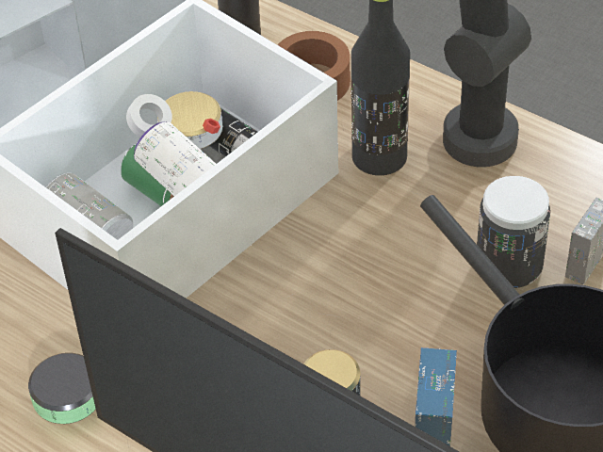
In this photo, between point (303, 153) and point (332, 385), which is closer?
point (332, 385)

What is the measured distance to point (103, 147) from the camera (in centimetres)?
204.4

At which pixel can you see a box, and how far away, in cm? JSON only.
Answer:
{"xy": [586, 244], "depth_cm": 185.1}

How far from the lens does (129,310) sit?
147.0 cm

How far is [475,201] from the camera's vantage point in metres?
2.008

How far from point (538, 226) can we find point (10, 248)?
68.4 cm

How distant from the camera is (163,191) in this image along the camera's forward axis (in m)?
1.965

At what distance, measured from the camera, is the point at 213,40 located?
2.053 metres

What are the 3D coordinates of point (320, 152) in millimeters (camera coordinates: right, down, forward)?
(25, -97, 1984)

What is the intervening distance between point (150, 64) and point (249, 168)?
25.7 cm

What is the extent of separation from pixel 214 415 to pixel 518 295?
43.2cm

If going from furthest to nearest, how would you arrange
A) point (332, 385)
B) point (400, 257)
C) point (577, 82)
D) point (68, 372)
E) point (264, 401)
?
1. point (577, 82)
2. point (400, 257)
3. point (68, 372)
4. point (264, 401)
5. point (332, 385)

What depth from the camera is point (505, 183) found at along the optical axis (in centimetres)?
185.6

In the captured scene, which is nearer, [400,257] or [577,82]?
[400,257]

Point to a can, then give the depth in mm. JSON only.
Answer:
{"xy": [171, 157], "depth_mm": 1901}

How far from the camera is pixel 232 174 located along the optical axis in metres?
1.848

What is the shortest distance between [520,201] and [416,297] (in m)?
0.183

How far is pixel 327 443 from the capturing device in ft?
4.588

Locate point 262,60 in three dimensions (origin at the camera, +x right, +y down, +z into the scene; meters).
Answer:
(-0.052, -0.218, 1.997)
